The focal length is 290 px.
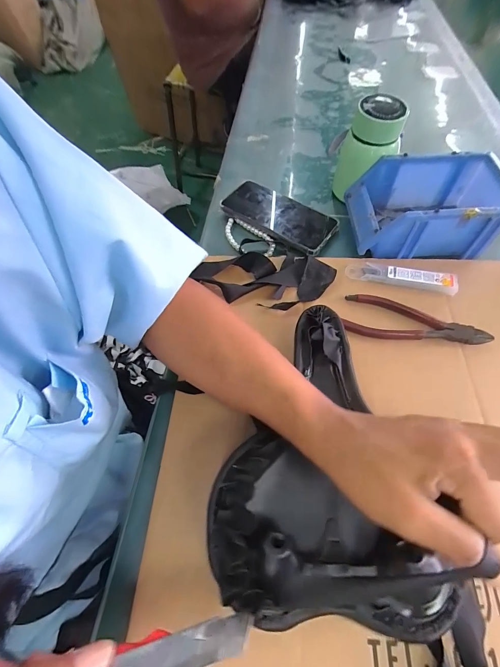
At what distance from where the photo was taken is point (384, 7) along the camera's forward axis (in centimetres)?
109.8

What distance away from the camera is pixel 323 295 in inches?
13.65

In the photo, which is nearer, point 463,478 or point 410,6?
point 463,478

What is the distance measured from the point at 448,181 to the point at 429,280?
180 mm

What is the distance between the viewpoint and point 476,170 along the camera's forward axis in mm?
389

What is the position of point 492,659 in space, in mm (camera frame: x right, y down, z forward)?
(167, 223, 190)

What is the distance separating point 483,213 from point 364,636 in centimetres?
41.4

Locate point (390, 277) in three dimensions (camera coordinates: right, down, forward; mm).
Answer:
(170, -67, 347)

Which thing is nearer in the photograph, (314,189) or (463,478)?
(463,478)

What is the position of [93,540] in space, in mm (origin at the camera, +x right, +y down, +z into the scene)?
(-178, 238, 340)

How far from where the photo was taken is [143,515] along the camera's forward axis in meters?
0.266

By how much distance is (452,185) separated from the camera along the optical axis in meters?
0.410

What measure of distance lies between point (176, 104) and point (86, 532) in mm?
2299

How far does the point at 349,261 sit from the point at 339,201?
0.149 metres

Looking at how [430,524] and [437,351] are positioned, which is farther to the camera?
[437,351]

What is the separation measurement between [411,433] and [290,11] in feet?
4.925

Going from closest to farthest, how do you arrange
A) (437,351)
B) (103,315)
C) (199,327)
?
1. (103,315)
2. (199,327)
3. (437,351)

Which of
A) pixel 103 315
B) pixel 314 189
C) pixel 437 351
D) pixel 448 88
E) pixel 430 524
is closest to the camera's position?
pixel 430 524

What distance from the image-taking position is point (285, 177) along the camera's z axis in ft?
1.639

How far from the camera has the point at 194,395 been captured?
29.1cm

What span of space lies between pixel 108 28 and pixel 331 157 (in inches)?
94.42

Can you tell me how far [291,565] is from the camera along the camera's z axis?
176mm

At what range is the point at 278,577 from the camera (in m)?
0.173
